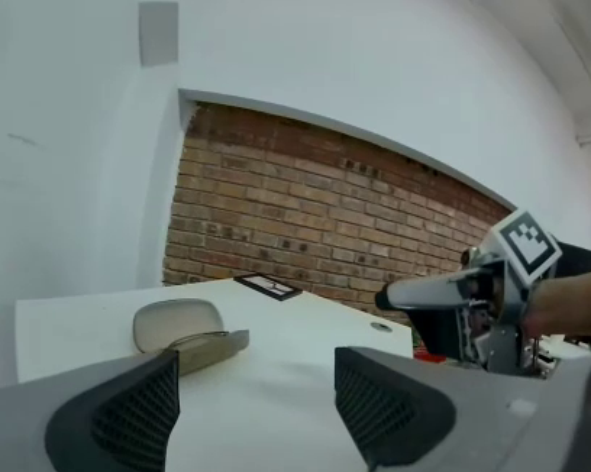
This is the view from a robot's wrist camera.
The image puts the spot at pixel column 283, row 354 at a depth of 14.6 inches.
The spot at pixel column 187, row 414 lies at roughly 7.2 inches from the camera.
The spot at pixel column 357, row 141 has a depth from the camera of 38.7 inches.
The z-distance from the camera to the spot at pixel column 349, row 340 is 19.1 inches.
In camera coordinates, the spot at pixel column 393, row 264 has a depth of 42.2 inches.
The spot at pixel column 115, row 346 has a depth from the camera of 9.4 inches.
